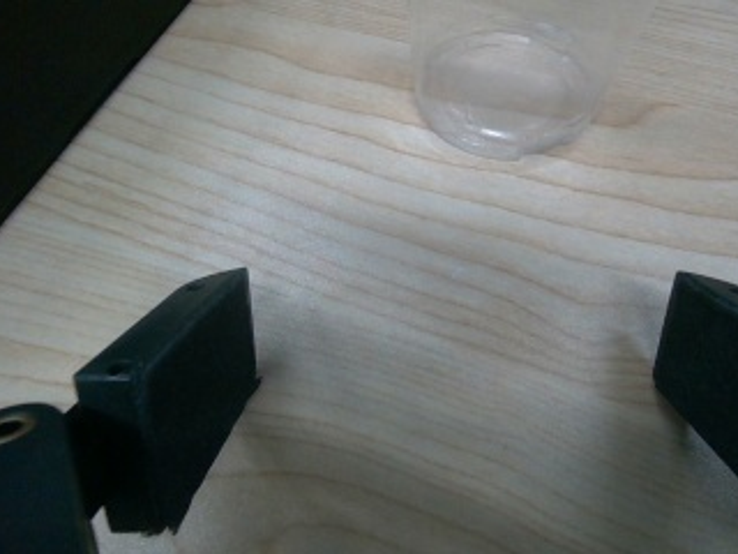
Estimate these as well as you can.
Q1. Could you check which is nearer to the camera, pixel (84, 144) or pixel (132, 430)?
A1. I'd say pixel (132, 430).

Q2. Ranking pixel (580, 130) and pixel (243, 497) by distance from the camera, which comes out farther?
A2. Pixel (580, 130) is further away.

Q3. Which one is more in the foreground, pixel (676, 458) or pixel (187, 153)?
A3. I'd say pixel (676, 458).

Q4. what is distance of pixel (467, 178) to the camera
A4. The camera is 12.2 centimetres from pixel (467, 178).

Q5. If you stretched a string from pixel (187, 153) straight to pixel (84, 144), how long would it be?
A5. Roughly 2.8 centimetres in a straight line.

